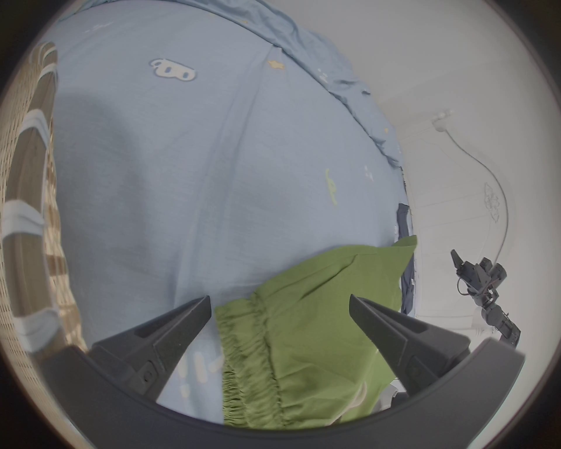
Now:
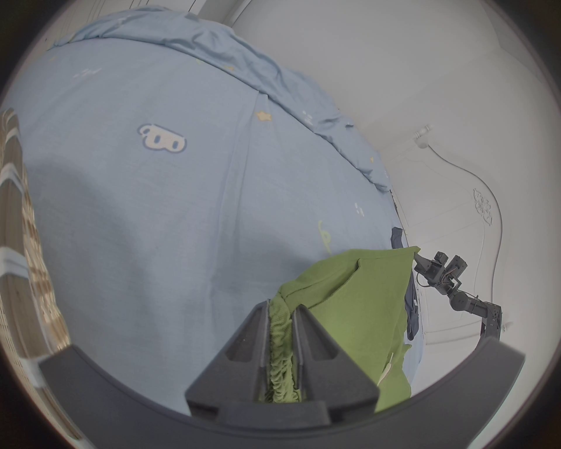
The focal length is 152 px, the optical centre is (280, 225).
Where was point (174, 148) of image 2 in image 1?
[185, 78]
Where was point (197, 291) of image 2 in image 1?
[190, 202]
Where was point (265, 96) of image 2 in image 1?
[279, 49]
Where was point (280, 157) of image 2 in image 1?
[290, 101]
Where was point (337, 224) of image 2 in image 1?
[344, 177]
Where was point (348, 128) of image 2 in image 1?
[365, 95]
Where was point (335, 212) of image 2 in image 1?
[343, 165]
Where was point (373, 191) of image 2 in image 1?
[384, 162]
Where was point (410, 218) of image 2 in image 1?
[418, 199]
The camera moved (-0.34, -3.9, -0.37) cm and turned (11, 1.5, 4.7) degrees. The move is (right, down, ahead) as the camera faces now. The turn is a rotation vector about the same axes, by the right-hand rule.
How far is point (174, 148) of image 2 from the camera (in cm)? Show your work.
Same point in image 1: (185, 78)
Lens distortion: too large to triangulate
Depth: about 11.8 cm
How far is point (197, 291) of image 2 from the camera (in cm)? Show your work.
Same point in image 1: (190, 202)
Lens distortion: too large to triangulate
Depth: about 9.2 cm
